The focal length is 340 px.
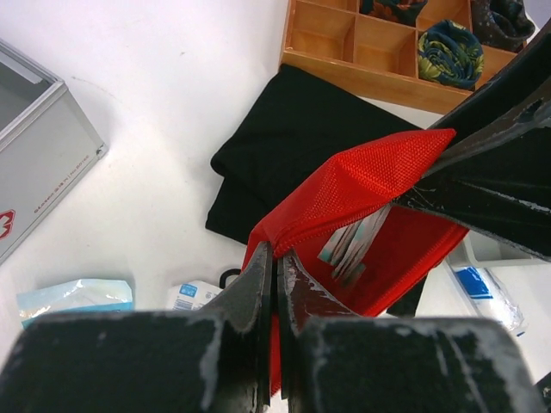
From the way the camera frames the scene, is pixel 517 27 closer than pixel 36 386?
No

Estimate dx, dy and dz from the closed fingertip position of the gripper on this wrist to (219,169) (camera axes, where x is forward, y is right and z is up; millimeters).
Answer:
(215, -63, 58)

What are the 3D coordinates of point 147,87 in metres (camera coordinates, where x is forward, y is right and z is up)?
(0.405, -0.161, 0.144)

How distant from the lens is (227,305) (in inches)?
3.18

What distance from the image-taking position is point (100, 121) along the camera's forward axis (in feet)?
1.252

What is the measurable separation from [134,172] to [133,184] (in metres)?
0.014

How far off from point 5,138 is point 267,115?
0.803 ft

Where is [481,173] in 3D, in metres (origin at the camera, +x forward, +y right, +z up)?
(0.139, 0.084, 0.014)

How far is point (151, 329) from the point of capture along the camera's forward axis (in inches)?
1.29

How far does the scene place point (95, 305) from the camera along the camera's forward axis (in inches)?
12.29

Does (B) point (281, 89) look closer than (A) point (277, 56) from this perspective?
Yes

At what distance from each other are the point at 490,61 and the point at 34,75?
55.2 centimetres

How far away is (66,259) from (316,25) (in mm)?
419

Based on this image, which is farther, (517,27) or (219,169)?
(517,27)

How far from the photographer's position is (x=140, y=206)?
0.360 m

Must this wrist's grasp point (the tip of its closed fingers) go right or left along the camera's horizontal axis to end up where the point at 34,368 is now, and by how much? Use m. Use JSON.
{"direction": "left", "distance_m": 0.020}

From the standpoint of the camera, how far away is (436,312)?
1.252ft

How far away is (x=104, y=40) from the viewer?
41.4 cm

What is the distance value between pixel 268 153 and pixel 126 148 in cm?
16.0

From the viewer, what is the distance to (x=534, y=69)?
0.451 ft

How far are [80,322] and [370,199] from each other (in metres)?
0.113

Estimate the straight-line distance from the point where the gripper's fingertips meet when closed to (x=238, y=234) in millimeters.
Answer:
212

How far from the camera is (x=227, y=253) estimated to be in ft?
1.185

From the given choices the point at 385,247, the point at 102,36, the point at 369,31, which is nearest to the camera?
the point at 385,247

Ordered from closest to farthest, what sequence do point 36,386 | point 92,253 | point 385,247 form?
point 36,386 → point 385,247 → point 92,253

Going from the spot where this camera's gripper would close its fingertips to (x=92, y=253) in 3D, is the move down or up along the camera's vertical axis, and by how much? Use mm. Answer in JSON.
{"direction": "down", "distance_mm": 29}

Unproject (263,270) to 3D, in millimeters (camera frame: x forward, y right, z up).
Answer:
(107, -6, -20)
